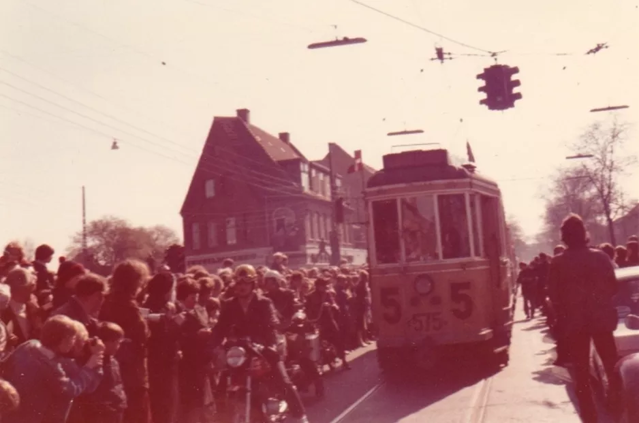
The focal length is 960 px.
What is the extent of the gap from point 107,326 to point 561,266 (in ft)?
13.2

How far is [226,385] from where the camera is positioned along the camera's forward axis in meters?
9.03

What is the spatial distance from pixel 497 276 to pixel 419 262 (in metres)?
1.62

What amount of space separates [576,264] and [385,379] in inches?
281

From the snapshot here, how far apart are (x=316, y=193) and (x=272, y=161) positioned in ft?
15.1

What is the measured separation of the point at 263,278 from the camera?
46.1 ft

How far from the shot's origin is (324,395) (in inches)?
536

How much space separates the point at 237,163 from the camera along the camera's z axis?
205 ft

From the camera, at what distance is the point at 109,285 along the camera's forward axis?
29.6 feet

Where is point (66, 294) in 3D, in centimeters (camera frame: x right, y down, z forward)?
(-215, 71, 811)

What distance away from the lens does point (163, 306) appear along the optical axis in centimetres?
874

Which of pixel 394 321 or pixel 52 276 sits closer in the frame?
pixel 52 276

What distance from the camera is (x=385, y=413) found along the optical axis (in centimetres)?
1148

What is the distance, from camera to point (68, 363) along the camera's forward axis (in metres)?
5.96

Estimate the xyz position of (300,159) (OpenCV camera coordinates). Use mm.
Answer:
(-1222, -3378, 62312)

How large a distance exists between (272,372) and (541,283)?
19402mm

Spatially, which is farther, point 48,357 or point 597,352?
point 597,352

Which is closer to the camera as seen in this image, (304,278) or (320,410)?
(320,410)

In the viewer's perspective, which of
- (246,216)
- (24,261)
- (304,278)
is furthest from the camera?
(246,216)

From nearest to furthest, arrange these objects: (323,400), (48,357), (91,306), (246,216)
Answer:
(48,357) < (91,306) < (323,400) < (246,216)

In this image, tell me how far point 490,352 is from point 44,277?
700cm

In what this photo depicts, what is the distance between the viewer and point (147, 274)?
7.55 meters

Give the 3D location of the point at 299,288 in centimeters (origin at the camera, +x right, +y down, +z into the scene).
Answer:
(-35, 133, 1653)
